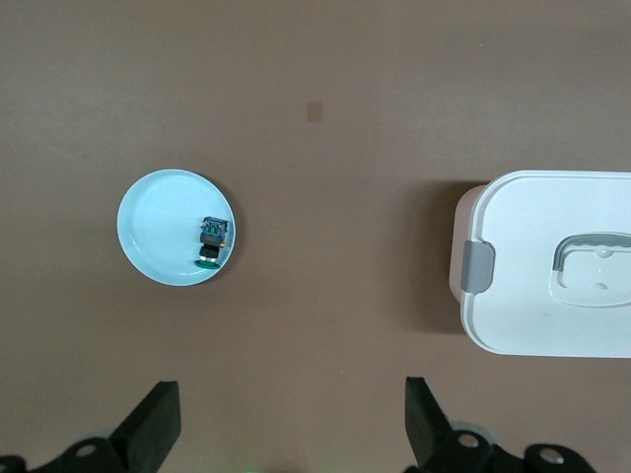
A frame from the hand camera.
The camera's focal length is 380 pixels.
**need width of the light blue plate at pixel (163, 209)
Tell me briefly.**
roughly 7.2 inches

